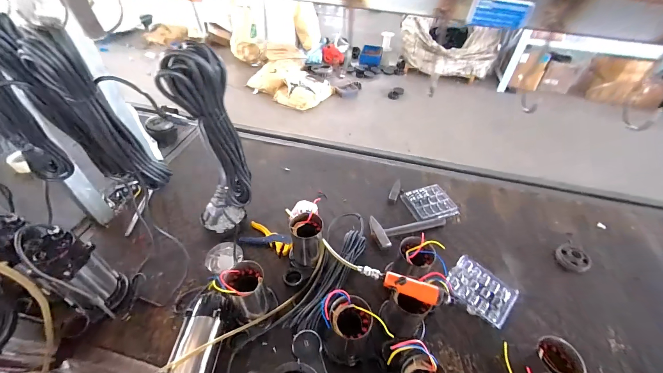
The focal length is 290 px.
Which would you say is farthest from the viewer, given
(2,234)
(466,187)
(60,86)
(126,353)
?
(466,187)

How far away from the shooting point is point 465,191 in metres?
1.139

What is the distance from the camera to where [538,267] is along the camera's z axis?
93.8 cm

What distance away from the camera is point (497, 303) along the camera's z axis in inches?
31.82

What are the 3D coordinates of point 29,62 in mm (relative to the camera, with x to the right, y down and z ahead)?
(-455, -187, 433)

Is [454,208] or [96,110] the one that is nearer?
[96,110]

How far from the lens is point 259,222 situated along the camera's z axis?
3.296 ft

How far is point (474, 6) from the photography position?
311 millimetres

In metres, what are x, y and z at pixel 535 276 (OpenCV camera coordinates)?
(0.665, 0.293, 0.936)

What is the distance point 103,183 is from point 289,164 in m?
0.666

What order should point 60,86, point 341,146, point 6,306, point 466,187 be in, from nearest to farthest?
point 60,86
point 6,306
point 466,187
point 341,146

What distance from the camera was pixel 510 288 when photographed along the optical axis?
834 millimetres

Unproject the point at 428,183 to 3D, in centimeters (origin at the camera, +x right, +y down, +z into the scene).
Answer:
(41.2, -1.4, 122.5)

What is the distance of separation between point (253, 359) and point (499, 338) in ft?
2.032

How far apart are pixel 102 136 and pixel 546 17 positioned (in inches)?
27.70

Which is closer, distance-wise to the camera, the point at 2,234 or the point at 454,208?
the point at 2,234

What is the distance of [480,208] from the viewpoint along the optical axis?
1.082 meters

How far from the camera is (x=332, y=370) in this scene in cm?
68.9

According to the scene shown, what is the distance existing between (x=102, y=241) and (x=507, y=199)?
1.410 metres

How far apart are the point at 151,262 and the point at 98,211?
226mm

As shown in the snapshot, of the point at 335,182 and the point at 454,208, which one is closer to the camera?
the point at 454,208

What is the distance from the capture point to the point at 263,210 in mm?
1017

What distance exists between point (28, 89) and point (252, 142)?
812 mm
